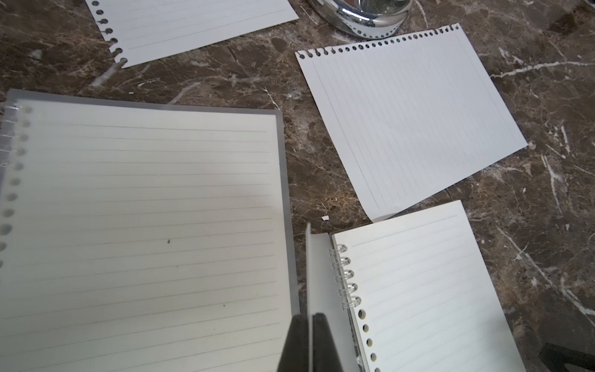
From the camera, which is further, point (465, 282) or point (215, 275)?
point (465, 282)

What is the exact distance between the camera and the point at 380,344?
0.630 ft

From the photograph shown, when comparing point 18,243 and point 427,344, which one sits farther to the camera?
point 427,344

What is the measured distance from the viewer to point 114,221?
0.572 feet

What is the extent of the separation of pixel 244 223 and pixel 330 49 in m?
0.195

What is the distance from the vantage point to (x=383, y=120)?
0.259 m

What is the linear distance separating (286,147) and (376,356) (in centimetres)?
17.3

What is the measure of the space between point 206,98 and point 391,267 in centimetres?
20.9

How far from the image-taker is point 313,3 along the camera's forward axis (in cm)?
27.7

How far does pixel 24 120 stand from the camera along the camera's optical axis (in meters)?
0.177

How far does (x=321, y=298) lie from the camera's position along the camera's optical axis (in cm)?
19.3

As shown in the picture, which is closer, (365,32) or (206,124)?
(206,124)

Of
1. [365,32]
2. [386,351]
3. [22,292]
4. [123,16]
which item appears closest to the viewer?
[22,292]

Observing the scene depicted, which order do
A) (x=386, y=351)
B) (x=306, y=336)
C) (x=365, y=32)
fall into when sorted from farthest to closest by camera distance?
(x=365, y=32)
(x=386, y=351)
(x=306, y=336)

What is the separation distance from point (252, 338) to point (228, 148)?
0.133 m

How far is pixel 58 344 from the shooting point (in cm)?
15.1

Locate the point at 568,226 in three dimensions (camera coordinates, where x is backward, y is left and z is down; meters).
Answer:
(-0.280, -0.318, 0.044)

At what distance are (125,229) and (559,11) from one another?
2.268 feet

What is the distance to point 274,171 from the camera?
211mm

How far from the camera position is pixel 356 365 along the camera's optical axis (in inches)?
7.26

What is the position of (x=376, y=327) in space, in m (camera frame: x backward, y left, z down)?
(-0.195, -0.062, 0.104)

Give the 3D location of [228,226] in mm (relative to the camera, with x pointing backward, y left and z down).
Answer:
(-190, 52, 28)

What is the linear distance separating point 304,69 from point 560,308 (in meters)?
0.347
